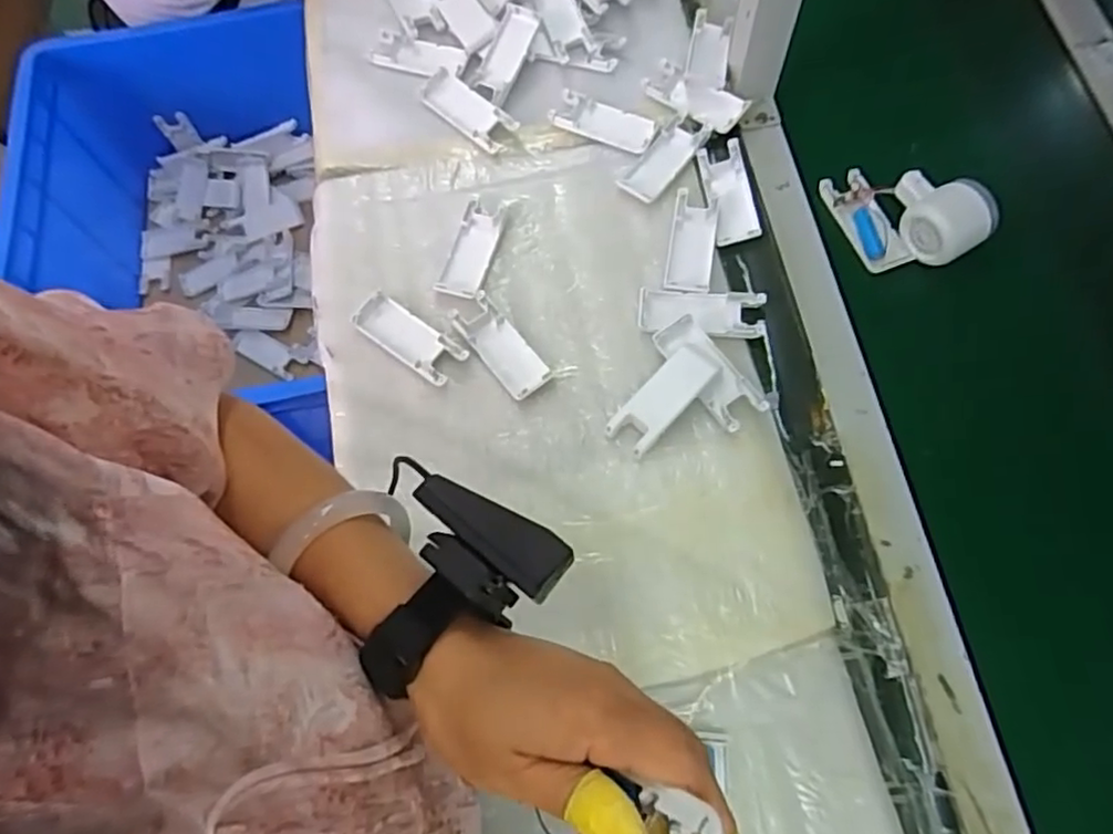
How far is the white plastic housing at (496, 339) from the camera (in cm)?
60.5
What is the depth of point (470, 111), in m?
0.679
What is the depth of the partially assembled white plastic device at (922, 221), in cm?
61.6
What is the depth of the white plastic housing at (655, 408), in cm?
57.7
